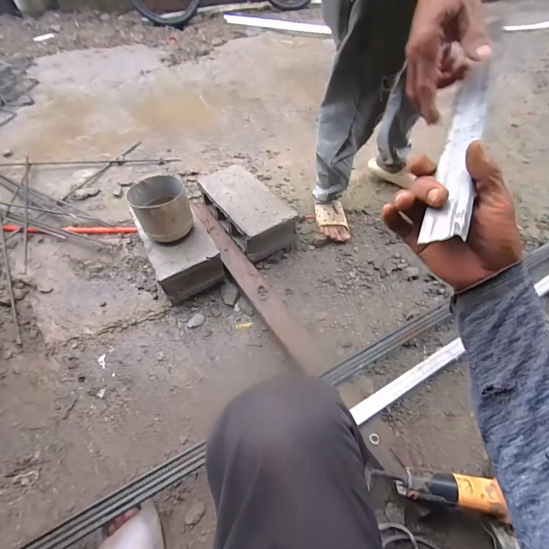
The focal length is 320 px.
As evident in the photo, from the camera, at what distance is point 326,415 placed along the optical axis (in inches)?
11.51

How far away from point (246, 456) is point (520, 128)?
182.6cm

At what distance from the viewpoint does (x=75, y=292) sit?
103.5 cm

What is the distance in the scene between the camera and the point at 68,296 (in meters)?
1.027

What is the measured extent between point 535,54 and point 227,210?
2.012m

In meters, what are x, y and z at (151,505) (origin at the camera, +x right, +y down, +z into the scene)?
(-0.258, 0.485, 0.668)

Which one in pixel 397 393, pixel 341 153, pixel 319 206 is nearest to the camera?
pixel 397 393

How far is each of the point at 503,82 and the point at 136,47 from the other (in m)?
2.231

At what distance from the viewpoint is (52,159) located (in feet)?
4.787

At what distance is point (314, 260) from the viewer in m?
1.108

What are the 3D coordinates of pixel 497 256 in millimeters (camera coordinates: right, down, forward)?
(208, -16, 296)

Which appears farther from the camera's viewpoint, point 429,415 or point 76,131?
point 76,131

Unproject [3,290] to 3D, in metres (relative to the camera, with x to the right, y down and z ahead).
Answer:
(-0.902, 0.053, 1.058)

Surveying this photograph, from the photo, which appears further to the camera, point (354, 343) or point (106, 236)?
point (106, 236)

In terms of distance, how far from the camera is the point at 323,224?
1.136m

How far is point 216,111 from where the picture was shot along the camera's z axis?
170.8 cm

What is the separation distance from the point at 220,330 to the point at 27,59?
2391 mm

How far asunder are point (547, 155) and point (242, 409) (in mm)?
1710

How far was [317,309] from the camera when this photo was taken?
0.991m

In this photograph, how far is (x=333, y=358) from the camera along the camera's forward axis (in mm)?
883

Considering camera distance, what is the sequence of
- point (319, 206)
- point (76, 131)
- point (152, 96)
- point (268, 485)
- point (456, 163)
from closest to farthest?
point (268, 485) → point (456, 163) → point (319, 206) → point (76, 131) → point (152, 96)

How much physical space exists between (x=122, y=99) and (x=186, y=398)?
5.569 ft

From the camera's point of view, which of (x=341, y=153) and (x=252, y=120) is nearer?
(x=341, y=153)
